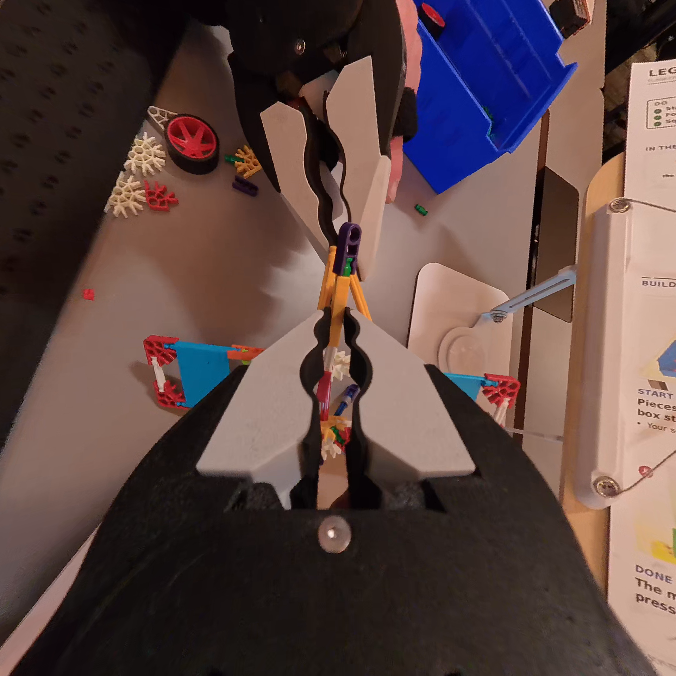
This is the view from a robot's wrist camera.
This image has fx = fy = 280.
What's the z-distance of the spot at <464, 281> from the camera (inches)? 14.9
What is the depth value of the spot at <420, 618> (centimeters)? 4.1
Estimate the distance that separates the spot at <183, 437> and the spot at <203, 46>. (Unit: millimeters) 384
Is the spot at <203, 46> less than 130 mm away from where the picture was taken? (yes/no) No
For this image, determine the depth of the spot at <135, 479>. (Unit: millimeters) 62
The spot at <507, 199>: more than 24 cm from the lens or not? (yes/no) Yes
